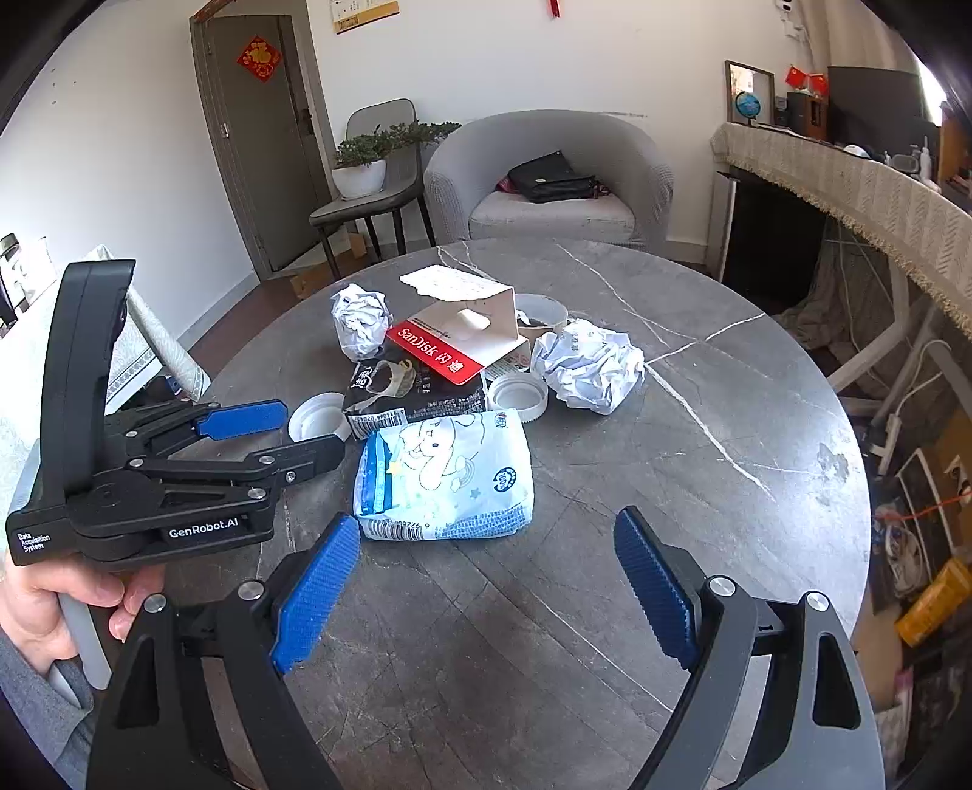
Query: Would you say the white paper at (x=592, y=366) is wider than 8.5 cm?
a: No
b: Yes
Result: a: No
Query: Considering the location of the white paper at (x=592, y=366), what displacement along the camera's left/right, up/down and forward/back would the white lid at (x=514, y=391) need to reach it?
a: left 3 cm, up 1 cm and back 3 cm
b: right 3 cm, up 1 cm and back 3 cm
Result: b: right 3 cm, up 1 cm and back 3 cm
